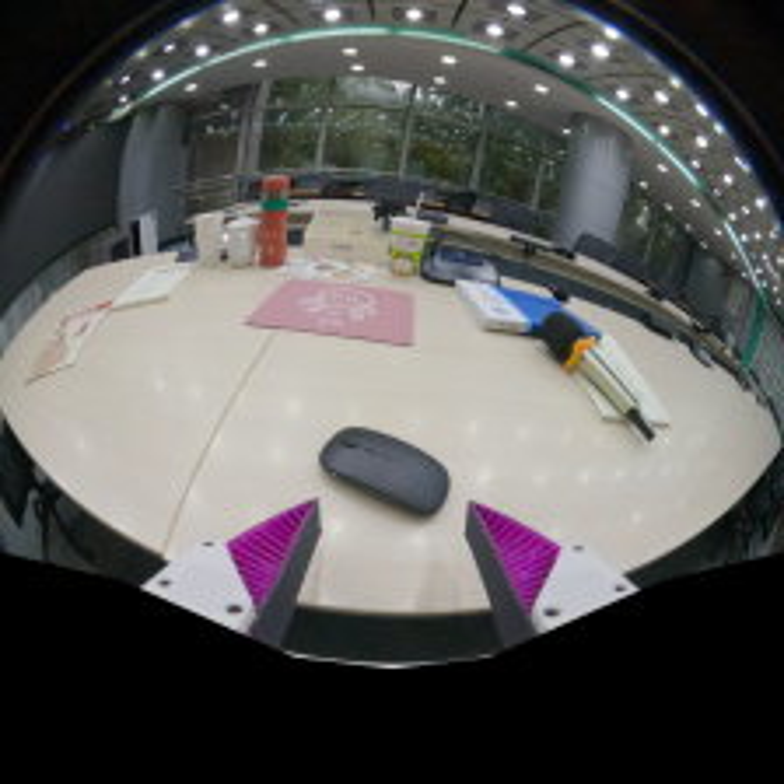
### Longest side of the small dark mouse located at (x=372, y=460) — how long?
It's 4.1 inches long.

